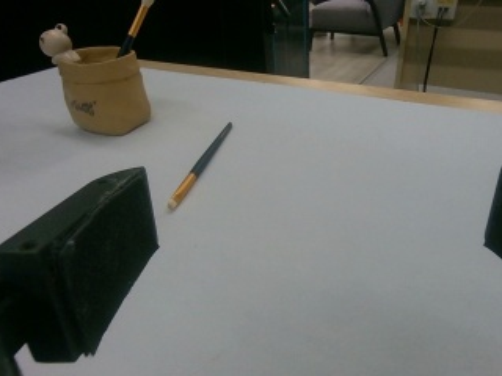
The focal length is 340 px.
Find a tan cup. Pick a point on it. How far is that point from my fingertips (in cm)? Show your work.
Where the fingertips would meet: pixel (323, 207), depth: about 11.2 cm
Tan cup: pixel (109, 105), depth: about 34.7 cm
Forward = object depth - fingertip depth = 34.7 - 11.2 = 23.5 cm
Right of the fingertips: about -20.0 cm
Down from the fingertips: about -9.1 cm
Distance = sqrt(forward^2 + right^2 + down^2) = sqrt(23.5^2 + (-20.0)^2 + (-9.1)^2) = 32.2 cm
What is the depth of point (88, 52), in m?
0.37
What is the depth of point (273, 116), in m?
0.40
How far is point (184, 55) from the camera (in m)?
1.45
